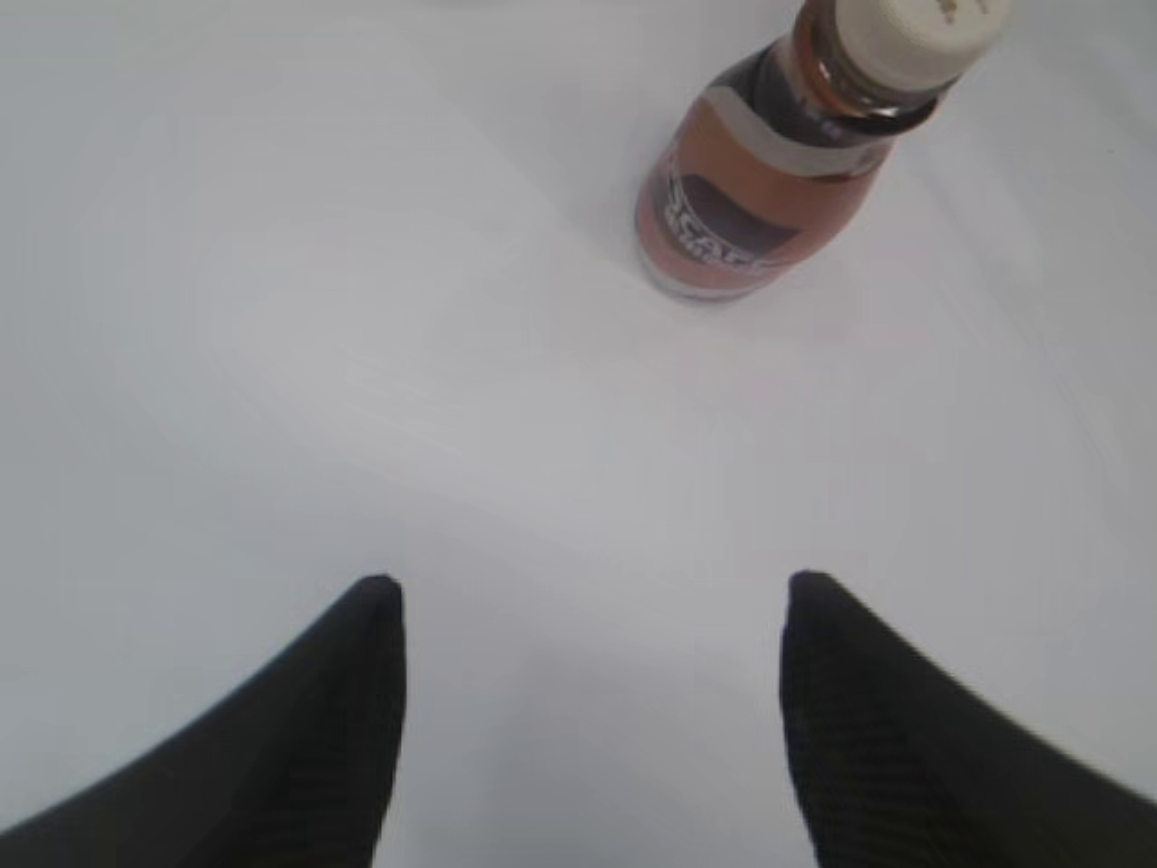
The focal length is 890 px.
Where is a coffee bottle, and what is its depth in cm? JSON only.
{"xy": [778, 163], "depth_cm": 21.9}
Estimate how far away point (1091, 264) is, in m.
0.347
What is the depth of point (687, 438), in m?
0.315
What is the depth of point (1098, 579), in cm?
33.4
